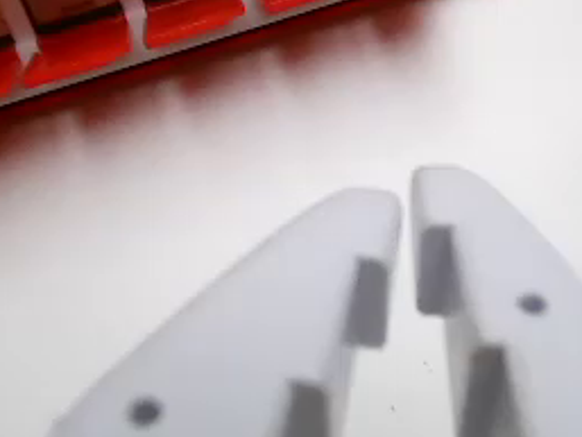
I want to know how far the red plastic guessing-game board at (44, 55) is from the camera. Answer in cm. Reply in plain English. In this image, the depth of the red plastic guessing-game board at (44, 55) is roughly 21.7 cm.
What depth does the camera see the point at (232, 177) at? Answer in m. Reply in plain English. The z-distance from the camera to the point at (232, 177) is 0.229 m.
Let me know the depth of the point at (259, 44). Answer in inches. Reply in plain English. In this image, the depth of the point at (259, 44) is roughly 9.3 in.
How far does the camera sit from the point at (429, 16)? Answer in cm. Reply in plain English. In this image, the depth of the point at (429, 16) is roughly 23.5 cm.
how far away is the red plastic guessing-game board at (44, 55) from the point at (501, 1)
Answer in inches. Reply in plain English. distance from the point at (501, 1) to the red plastic guessing-game board at (44, 55) is roughly 5.4 in
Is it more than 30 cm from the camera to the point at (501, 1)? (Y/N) N
